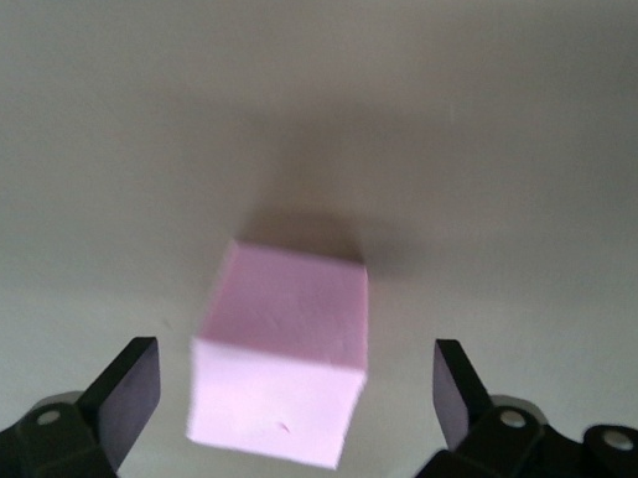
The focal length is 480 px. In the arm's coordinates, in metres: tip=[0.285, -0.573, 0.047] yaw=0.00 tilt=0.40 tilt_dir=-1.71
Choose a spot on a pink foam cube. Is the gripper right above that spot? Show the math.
Pink foam cube: at (285, 365)
Spot straight below the gripper: (297, 358)
Error right in the image ≈ -0.003 m
Error up in the image ≈ 0.000 m
Image right, in the arm's axes = (cos(yaw), sin(yaw)) = (cos(0.00), sin(0.00)) = (1.000, 0.000)
Image up, in the arm's axes = (-sin(yaw), cos(yaw)) = (0.000, 1.000)
Move = error right × image right + error up × image up = -0.003 × (1.000, 0.000) + 0.000 × (0.000, 1.000) = (-0.003, 0.000) m
Target = tip + move = (0.285, -0.573) + (-0.003, 0.000) = (0.282, -0.573) m
Distance to move = √((-0.003)² + 0.000²) = 0.003 m
Lined up (within 0.02 m)? 0.003 < 0.02, so yes
